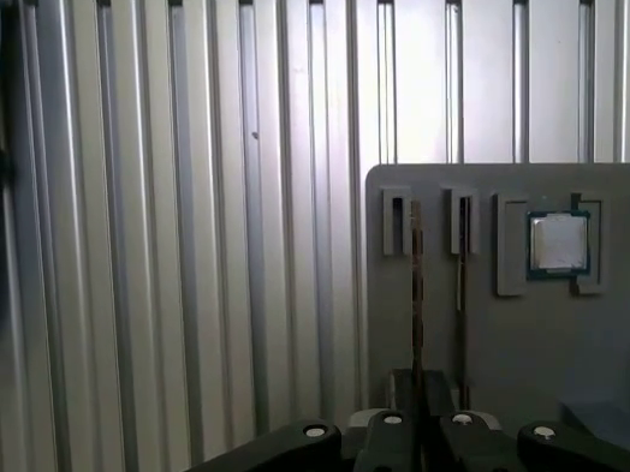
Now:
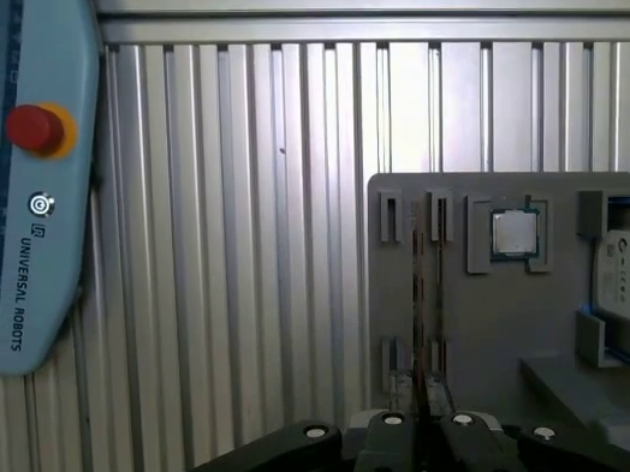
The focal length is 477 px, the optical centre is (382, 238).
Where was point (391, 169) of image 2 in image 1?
[396, 159]
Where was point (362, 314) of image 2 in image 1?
[358, 346]
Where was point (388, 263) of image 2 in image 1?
[393, 281]
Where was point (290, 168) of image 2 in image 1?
[265, 157]
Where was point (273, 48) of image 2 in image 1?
[242, 1]
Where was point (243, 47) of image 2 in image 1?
out of view
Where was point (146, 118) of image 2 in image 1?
[75, 91]
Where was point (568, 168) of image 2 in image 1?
[624, 158]
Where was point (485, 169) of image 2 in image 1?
[517, 160]
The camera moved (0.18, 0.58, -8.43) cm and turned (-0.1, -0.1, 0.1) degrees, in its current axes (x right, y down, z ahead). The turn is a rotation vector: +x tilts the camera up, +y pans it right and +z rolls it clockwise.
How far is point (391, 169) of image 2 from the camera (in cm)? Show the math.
Match in image 1: (396, 159)
Lens distortion: small
Corrected for the turn = (396, 159) rotated by (0.1, 0.1, -0.1) degrees = (397, 158)
Shift in y = 158 - 169 = -11 px
Pixels from centre = 158 - 238 = -80 px
Depth = (focal length · move down - pixels from centre · move ahead) / shift = (477 · 0.58 - (-80) · (-8.43)) / (-11) = (276.66 - 674.4) / (-11) = -397.74 / (-11) = 36.2 cm
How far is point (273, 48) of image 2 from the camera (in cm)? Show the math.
Match in image 1: (242, 1)
Lens distortion: small
Corrected for the turn = (242, 1) rotated by (0.1, 0.1, -0.1) degrees = (242, 0)
Shift in y = 0 - 48 = -48 px
Pixels from centre = 0 - 238 = -238 px
Depth = (focal length · move down - pixels from centre · move ahead) / shift = (477 · 0.58 - (-238) · (-8.43)) / (-48) = (276.66 - 2006.34) / (-48) = -1729.68 / (-48) = 36.0 cm
